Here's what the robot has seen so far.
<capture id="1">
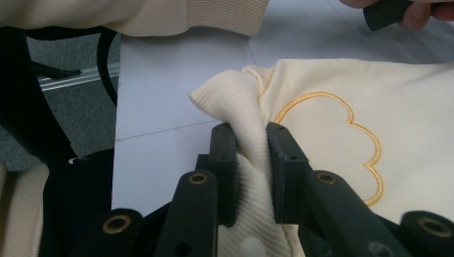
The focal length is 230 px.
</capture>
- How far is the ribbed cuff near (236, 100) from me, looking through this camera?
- roughly 3.7 inches
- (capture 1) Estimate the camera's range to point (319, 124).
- roughly 4.7 inches
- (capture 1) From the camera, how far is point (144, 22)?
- roughly 6.9 inches
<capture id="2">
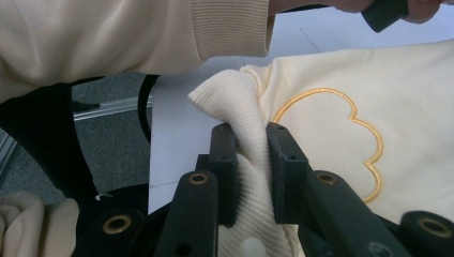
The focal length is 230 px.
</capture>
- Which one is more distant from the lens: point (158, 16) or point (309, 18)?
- point (309, 18)
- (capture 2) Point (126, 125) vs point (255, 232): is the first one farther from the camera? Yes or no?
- yes
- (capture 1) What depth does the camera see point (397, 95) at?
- roughly 5.8 inches
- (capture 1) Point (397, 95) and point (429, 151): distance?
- roughly 1.5 inches
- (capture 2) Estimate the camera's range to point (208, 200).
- roughly 2.4 inches
